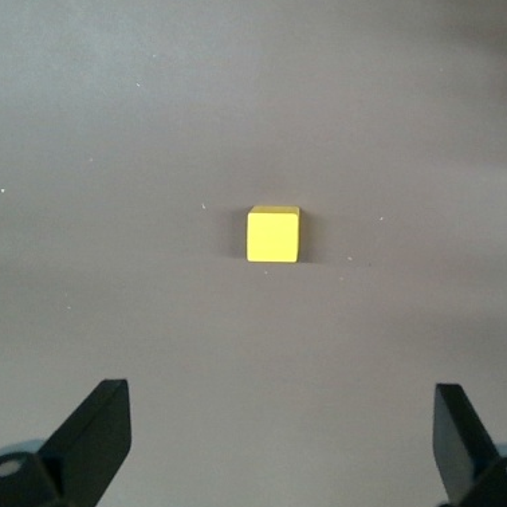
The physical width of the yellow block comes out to 2.1 inches.
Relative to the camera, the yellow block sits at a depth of 20.3 inches.
